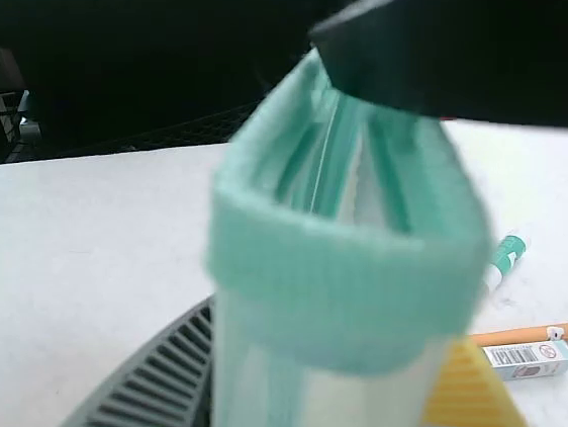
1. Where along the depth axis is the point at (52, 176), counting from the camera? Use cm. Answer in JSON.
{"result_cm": 46.0}
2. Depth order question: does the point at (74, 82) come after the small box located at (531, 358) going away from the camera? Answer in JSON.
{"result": true}
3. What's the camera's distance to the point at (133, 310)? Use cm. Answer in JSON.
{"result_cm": 32.7}
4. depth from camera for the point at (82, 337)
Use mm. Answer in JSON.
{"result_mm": 306}
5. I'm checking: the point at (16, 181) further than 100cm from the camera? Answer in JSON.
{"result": false}
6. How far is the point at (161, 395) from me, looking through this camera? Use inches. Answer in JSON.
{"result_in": 5.1}
